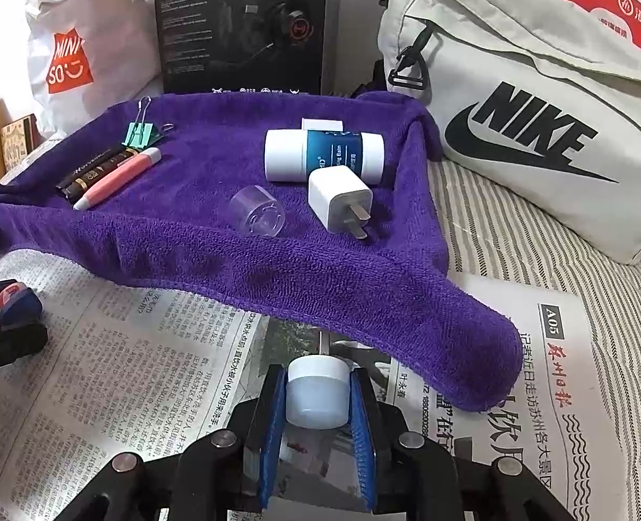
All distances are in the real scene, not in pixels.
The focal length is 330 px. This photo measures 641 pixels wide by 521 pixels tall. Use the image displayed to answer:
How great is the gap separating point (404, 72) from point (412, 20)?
5.2 centimetres

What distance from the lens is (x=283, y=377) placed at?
0.356 ft

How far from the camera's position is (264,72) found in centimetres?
33.0

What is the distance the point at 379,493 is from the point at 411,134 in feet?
0.75

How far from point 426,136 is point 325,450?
0.792 ft

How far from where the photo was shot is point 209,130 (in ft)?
0.95

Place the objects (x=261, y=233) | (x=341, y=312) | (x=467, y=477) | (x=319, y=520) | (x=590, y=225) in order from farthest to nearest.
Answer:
(x=590, y=225)
(x=261, y=233)
(x=341, y=312)
(x=319, y=520)
(x=467, y=477)

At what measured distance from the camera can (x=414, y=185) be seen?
0.561 feet

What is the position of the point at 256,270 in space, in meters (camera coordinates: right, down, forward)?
(-0.025, 0.004, 0.128)

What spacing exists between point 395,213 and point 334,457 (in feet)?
0.45

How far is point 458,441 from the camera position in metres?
0.10

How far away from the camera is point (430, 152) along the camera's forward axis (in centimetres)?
26.3

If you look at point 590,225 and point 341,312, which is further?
point 590,225

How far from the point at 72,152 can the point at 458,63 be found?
35.7 centimetres

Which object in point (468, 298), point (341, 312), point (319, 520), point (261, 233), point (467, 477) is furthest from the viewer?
point (261, 233)

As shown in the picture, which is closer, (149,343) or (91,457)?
(91,457)

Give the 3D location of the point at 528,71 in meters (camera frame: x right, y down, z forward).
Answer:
(0.155, -0.148, 0.179)

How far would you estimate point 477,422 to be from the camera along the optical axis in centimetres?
10.9

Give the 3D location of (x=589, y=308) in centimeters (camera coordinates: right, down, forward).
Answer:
(17.3, 2.5, 15.6)

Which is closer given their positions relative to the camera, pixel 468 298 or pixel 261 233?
pixel 468 298

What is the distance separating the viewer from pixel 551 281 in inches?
6.77

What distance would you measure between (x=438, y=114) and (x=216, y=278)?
0.723 ft

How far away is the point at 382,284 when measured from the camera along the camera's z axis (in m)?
0.12
